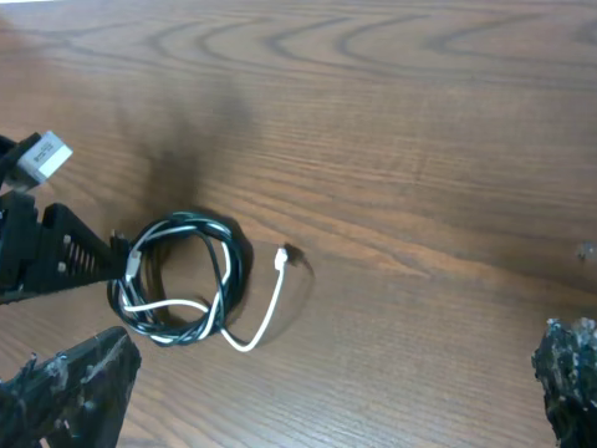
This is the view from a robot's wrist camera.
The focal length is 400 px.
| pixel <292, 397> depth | 30.7 centimetres |
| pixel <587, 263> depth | 27.1 centimetres |
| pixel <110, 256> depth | 34.5 centimetres |
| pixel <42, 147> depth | 32.8 centimetres |
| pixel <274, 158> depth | 41.3 centimetres |
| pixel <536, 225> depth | 29.4 centimetres |
